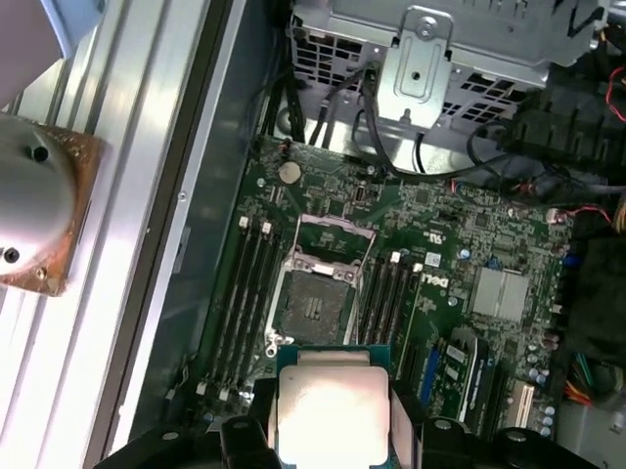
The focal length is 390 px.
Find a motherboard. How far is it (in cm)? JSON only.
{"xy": [344, 254], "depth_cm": 35.2}
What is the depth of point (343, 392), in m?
0.148
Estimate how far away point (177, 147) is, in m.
0.204
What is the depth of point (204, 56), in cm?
20.7
